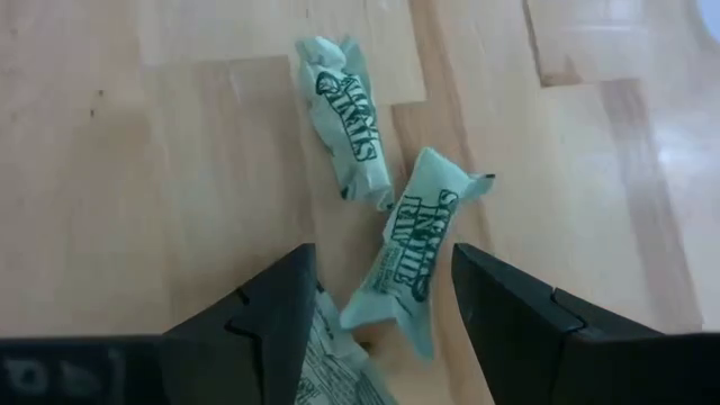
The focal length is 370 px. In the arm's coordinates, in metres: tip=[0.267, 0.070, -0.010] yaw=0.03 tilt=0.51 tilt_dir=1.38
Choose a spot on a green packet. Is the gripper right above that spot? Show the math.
Green packet: pixel (412, 250)
Spot straight below the gripper: (393, 262)
Offset right in the image ≈ 0.003 m
Offset up in the image ≈ 0.004 m
Image right, in the arm's axes = (cos(yaw), sin(yaw)) = (cos(0.03), sin(0.03)) = (1.000, 0.030)
Image up, in the arm's axes = (-sin(yaw), cos(yaw)) = (-0.030, 1.000)
Move = offset right × image right + offset up × image up = 0.003 × (1.000, 0.030) + 0.004 × (-0.030, 1.000) = (0.003, 0.004) m
Target = tip + move = (0.267, 0.070) + (0.003, 0.004) = (0.270, 0.074) m
Length of the move = √(0.003² + 0.004²) = 0.005 m
Lined up (within 0.02 m)? 0.005 < 0.02, so yes
